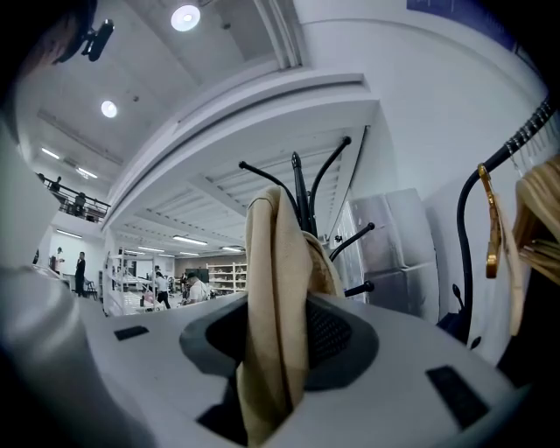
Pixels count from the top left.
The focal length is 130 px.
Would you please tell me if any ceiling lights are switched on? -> Yes, they are on.
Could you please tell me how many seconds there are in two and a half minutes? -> There are 150 seconds in two and a half minutes.
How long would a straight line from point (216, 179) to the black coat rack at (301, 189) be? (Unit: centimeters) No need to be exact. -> Estimated: 175 cm.
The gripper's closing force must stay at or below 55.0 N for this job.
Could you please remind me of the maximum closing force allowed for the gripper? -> 55.0 N
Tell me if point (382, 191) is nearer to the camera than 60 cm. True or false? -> False
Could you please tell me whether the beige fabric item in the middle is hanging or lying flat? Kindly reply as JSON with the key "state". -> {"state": "hanging"}
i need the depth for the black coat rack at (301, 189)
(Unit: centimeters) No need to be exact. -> Its depth is about 35 cm.
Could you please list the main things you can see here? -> I can see a beige fabric item, a black stand with curved hooks, clothes hangers, ceiling lights, shelves and some people in the background.
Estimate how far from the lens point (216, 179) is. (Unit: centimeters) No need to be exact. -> 172 cm, roughly.
